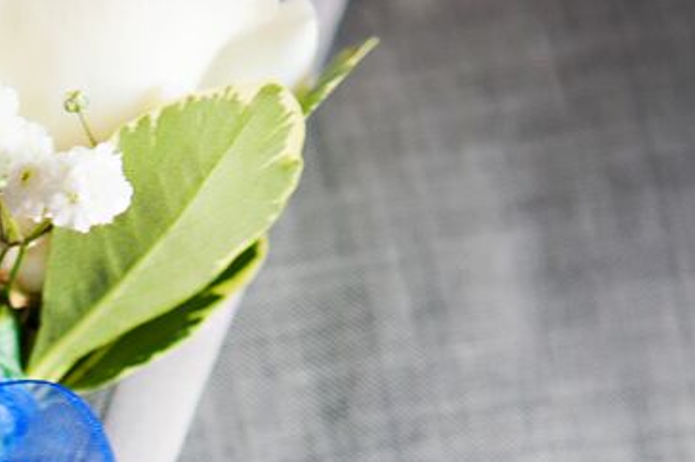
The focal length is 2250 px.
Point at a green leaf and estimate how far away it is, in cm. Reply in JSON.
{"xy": [170, 222], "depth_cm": 25.0}
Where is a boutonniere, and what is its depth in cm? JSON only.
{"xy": [6, 184], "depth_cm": 24.9}
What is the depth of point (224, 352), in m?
0.30
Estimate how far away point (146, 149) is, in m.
0.25
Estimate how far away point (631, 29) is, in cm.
31.8
